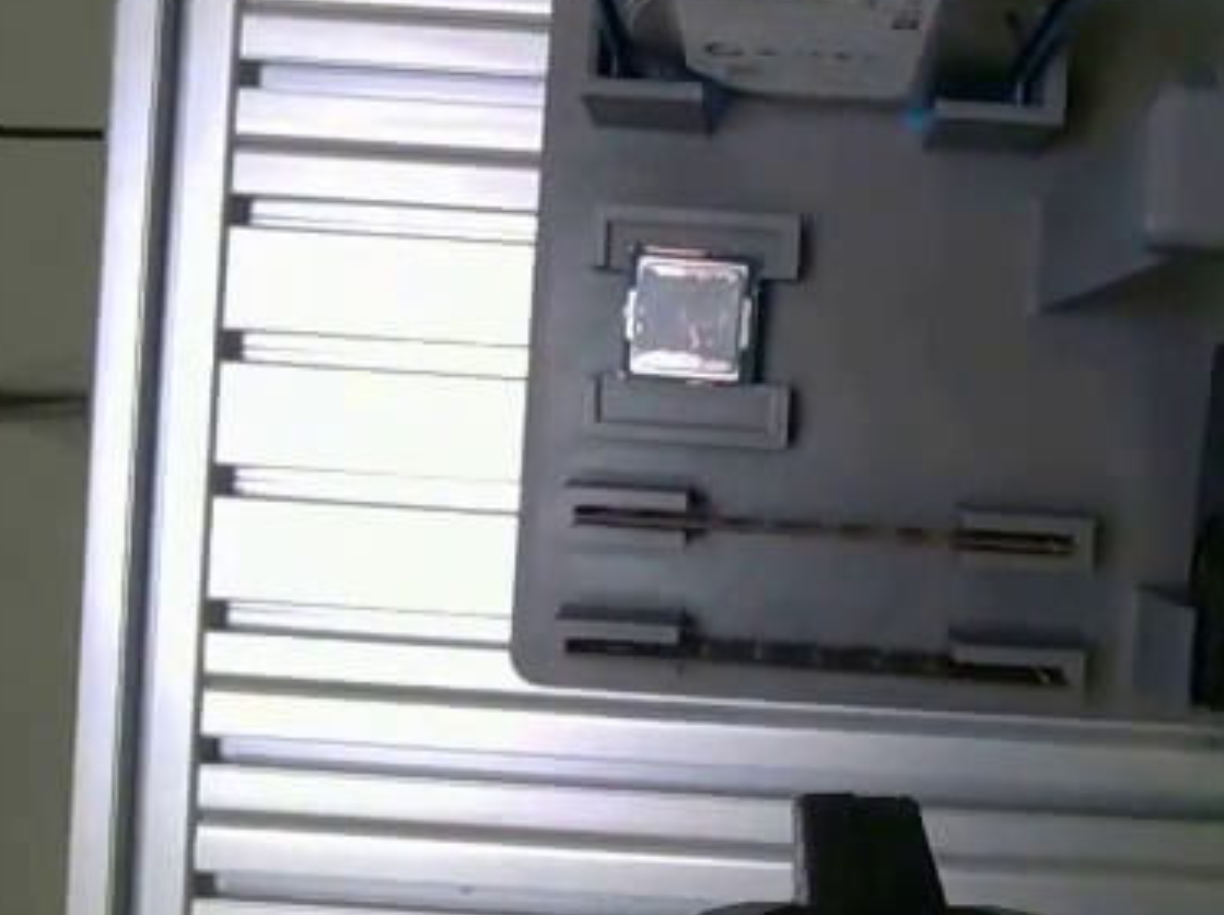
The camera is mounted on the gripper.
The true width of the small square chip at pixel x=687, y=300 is 3.5 cm.
